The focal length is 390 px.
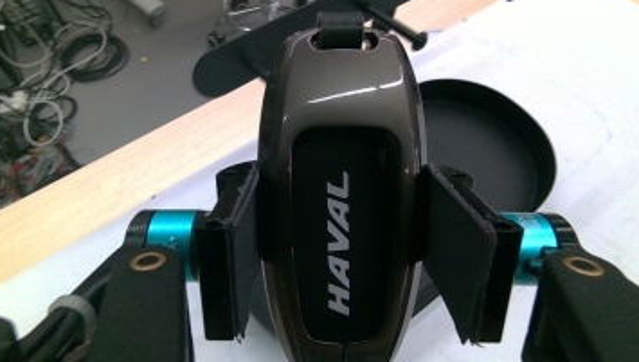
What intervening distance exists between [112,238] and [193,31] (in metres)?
1.255

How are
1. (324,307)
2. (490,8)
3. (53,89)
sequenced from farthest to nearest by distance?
(53,89)
(490,8)
(324,307)

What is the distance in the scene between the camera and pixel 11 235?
32.9cm

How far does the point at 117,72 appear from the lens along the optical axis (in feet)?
4.168

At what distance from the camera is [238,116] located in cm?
39.8

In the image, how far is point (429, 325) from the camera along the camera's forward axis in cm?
29.1

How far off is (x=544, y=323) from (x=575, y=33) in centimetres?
51.0

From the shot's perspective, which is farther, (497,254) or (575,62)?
(575,62)

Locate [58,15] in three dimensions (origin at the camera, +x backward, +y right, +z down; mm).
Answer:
(-1333, -931, -591)

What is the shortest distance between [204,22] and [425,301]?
139.9 cm

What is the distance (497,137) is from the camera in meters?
0.378

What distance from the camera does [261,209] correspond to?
8.6 cm

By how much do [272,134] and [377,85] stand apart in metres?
0.024

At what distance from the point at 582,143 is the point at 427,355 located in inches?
10.12

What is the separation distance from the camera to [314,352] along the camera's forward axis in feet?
0.298

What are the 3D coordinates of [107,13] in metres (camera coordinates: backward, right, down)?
(-1.384, -0.781, -0.615)

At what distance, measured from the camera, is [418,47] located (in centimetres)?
17.8

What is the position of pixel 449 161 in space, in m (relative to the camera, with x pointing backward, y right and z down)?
(-0.363, 0.118, -0.018)

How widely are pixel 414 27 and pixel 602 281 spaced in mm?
455

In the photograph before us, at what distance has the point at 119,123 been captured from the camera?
3.849 ft

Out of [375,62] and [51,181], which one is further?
[51,181]

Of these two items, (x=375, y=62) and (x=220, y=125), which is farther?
(x=220, y=125)

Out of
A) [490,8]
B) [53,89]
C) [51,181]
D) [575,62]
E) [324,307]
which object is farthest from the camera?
[53,89]
